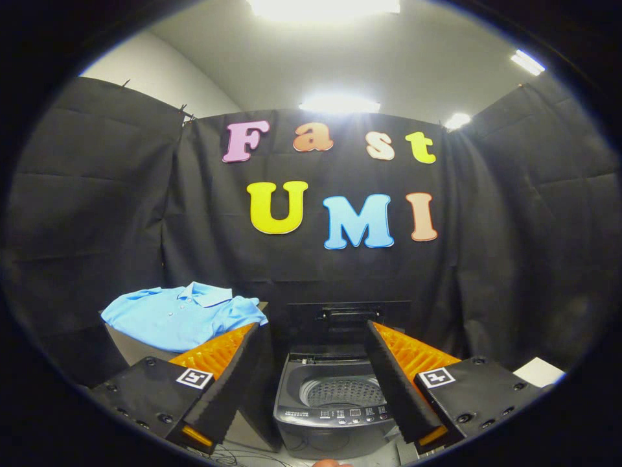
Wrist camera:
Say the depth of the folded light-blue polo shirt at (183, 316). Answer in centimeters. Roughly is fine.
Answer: 36
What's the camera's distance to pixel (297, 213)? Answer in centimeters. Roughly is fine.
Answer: 112
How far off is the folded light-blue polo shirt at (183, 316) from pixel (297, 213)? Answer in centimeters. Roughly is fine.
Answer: 85
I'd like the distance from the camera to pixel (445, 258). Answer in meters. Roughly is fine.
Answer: 1.01
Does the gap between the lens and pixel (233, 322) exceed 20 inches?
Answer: No
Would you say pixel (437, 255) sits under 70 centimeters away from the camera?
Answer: No
